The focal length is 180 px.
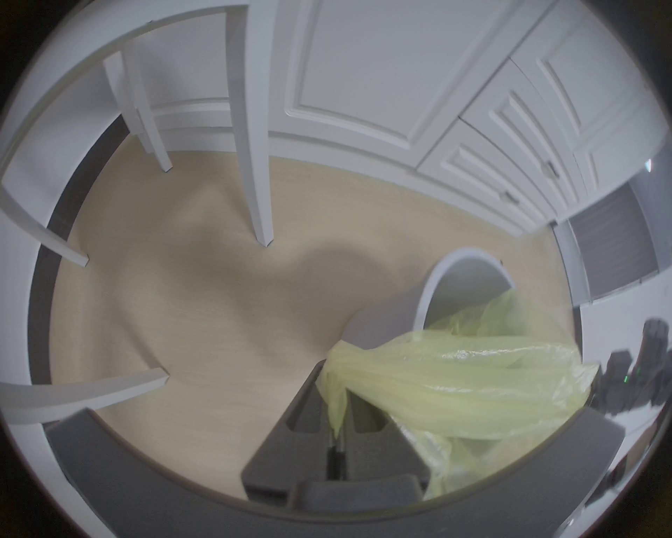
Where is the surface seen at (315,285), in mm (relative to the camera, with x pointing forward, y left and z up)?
(353, 39, -32)

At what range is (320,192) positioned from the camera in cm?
42.9

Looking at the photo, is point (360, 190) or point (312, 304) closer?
point (312, 304)

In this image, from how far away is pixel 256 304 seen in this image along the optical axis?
31.1 centimetres

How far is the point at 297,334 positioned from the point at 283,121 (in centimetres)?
44.5

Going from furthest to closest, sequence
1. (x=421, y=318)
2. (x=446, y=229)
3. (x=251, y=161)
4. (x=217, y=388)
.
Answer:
(x=446, y=229)
(x=217, y=388)
(x=251, y=161)
(x=421, y=318)

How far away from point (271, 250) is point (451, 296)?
1.088 feet

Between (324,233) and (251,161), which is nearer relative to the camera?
(251,161)

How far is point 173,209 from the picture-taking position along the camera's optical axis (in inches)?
12.30

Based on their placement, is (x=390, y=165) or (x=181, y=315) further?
(x=390, y=165)

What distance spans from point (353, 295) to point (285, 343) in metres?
0.16

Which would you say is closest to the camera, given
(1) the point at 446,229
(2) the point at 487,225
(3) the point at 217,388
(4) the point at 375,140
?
(3) the point at 217,388

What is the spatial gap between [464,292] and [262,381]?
0.36m

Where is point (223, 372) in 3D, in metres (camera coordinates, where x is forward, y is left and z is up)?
(0.257, 0.196, -0.178)

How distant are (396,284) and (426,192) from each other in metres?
0.35

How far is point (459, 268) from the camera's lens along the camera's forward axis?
185 millimetres

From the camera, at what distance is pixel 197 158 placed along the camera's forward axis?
365 millimetres

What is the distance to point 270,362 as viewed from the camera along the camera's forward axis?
28.7cm

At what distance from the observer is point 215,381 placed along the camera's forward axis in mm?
248

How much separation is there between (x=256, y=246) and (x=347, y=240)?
0.647 ft

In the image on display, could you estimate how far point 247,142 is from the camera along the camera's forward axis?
138 millimetres

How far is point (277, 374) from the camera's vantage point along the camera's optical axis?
0.927 feet

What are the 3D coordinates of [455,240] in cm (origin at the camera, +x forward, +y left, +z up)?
(52.1, -39.2, 9.7)
